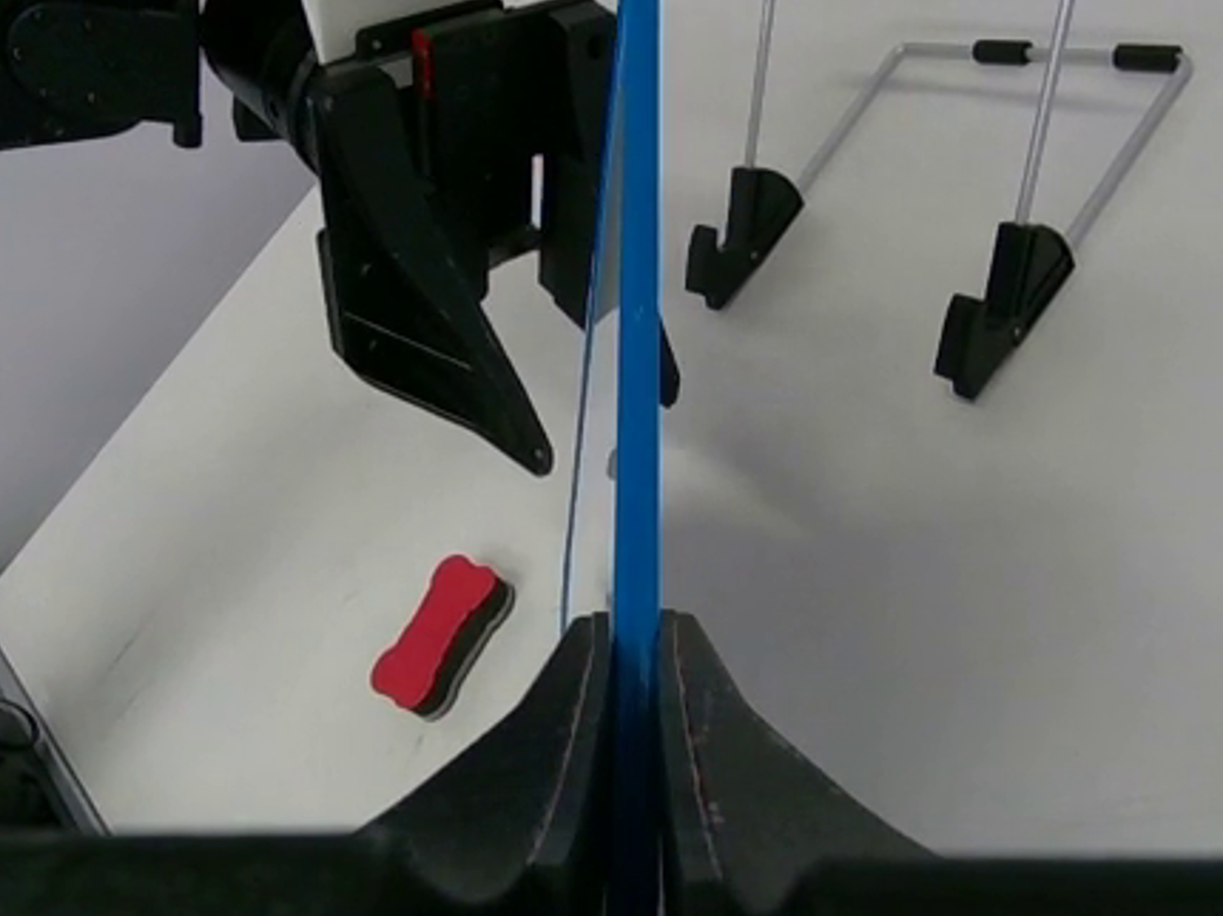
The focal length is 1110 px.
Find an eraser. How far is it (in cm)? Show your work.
Position in the image: (465, 601)
Edges: (400, 703), (488, 567)
Span in pixels = √((488 - 400)² + (703 - 567)²) = 162 px
Actual span ≈ 7.1 cm
Distance = focal length · actual span / span in pixels = 1110 · 7.1 / 162 = 48.6 cm
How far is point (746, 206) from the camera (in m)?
0.518
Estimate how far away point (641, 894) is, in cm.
10.7
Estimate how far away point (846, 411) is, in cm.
46.2
